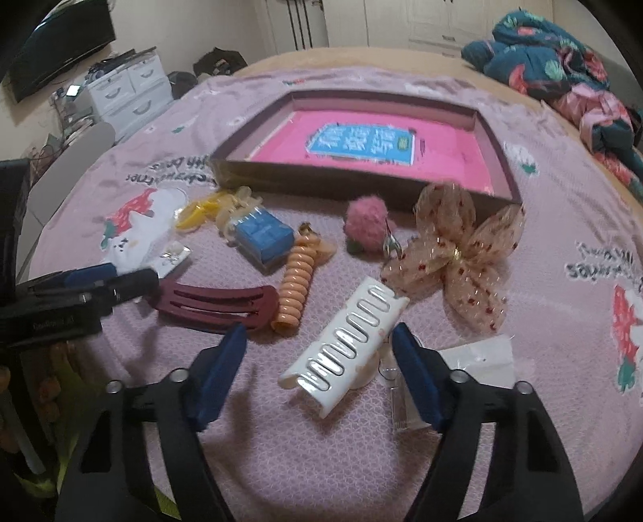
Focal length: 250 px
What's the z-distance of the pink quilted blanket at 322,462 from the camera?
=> 9.9 cm
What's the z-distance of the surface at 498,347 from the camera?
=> 10.6 cm
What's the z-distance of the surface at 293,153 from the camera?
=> 27.2 cm
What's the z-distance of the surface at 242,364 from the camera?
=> 13.7 cm
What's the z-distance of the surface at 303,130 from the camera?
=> 30.8 cm
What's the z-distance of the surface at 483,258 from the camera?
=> 13.7 cm
